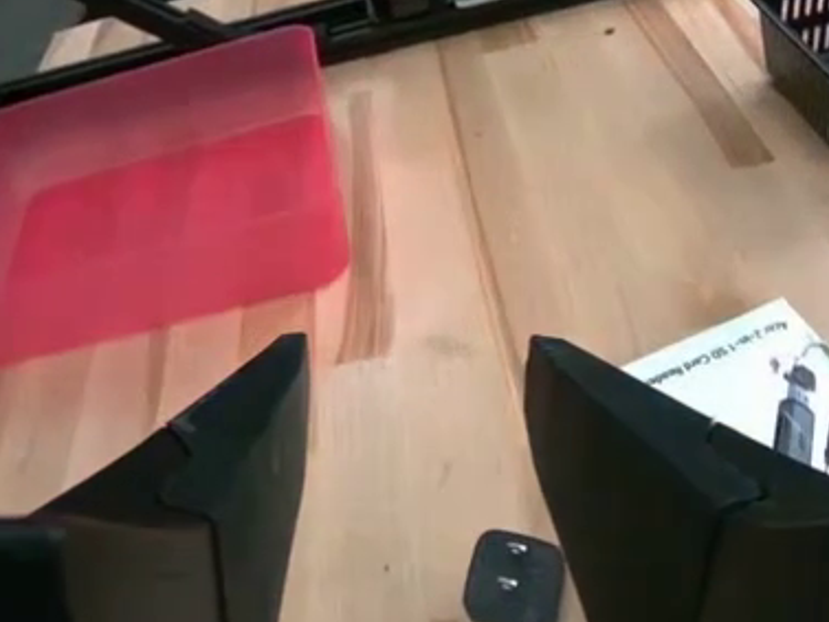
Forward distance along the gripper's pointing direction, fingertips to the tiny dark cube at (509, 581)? about 9.2 centimetres
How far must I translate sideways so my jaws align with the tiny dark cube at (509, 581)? right: 4.0 centimetres
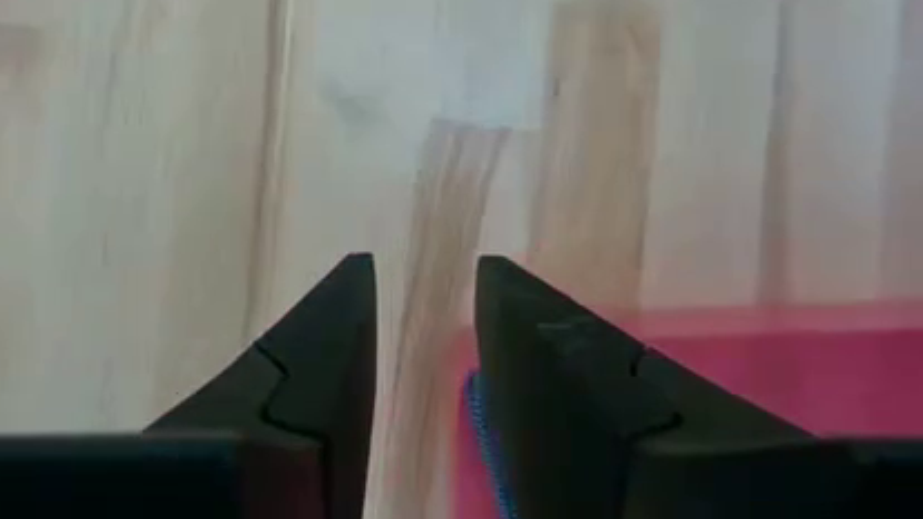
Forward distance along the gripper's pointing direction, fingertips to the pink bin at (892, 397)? about 12.6 centimetres
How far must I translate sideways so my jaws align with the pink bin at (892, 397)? right: 18.9 centimetres
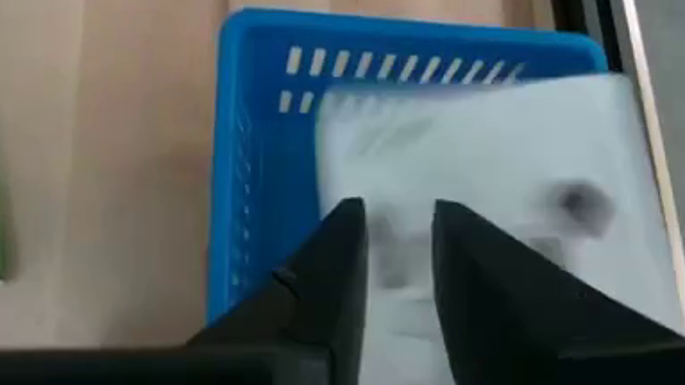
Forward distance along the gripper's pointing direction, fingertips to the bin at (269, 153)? about 8.6 centimetres
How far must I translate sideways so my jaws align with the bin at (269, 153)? left: 3.9 centimetres
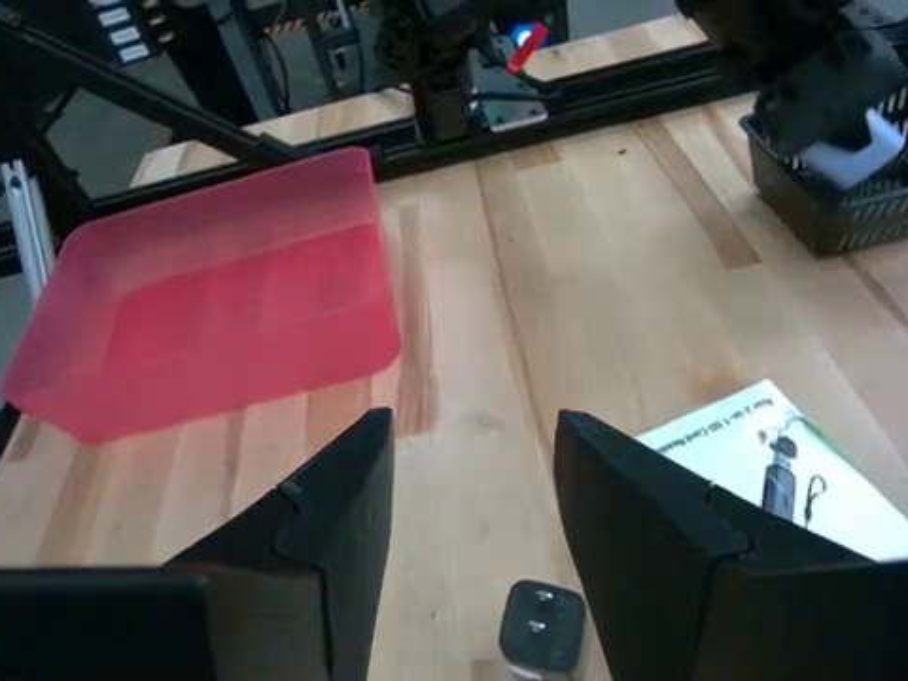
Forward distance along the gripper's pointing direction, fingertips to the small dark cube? about 9.2 centimetres
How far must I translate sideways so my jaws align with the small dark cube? right: 3.5 centimetres
